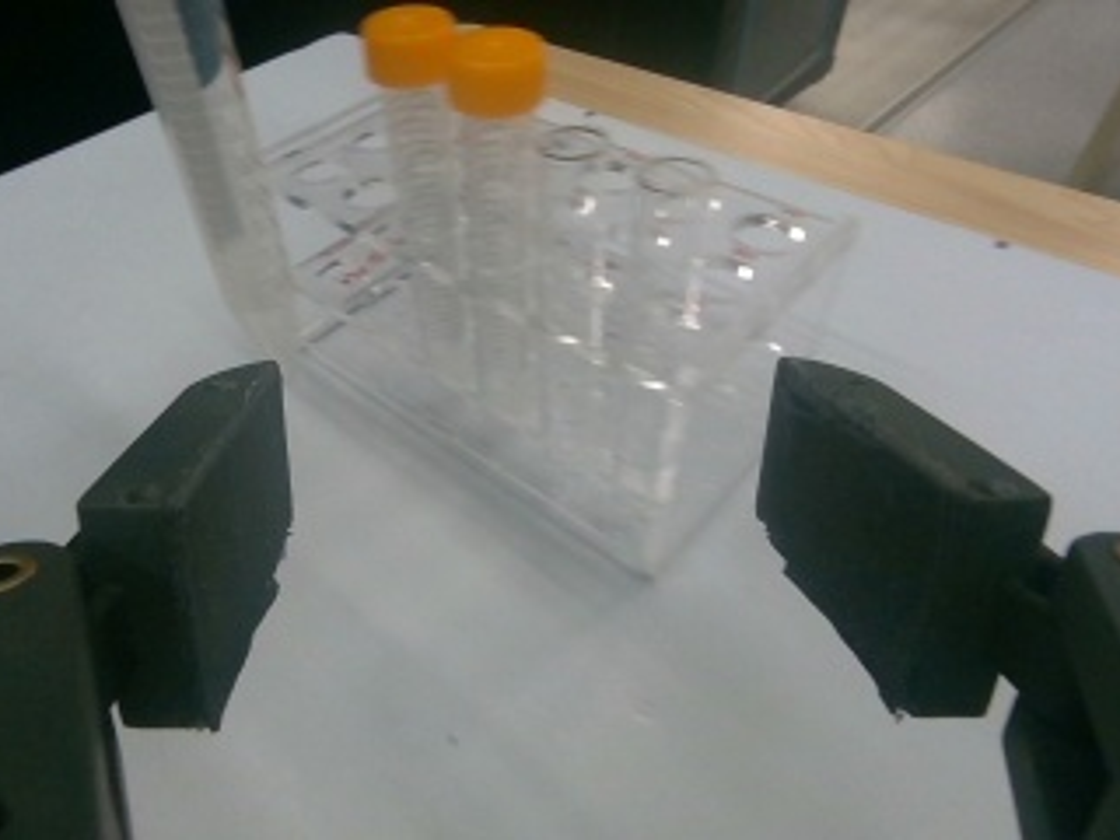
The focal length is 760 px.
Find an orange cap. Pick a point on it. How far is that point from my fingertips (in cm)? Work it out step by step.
Where the fingertips would meet: pixel (532, 464), depth ~ 11.2 cm
Orange cap: pixel (414, 68), depth ~ 16.6 cm
Ahead = object depth - fingertip depth = 16.6 - 11.2 = 5.4 cm
Right of the fingertips ~ -2.1 cm
Down from the fingertips ~ -8.3 cm
Total distance = sqrt(ahead**2 + right**2 + down**2) = sqrt(5.4**2 + (-2.1)**2 + (-8.3)**2) = 10.1 cm
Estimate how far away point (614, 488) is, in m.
0.203
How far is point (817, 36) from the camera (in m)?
1.686
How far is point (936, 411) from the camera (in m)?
0.242
